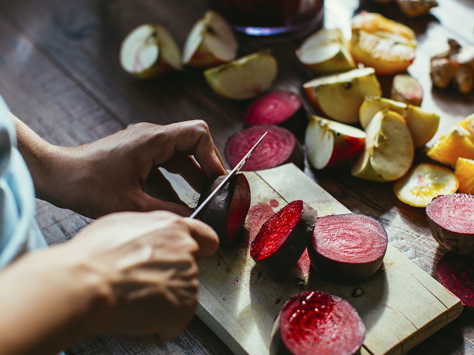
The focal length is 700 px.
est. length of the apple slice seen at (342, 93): 7.1 cm
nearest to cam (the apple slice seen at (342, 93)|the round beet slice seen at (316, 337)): The round beet slice
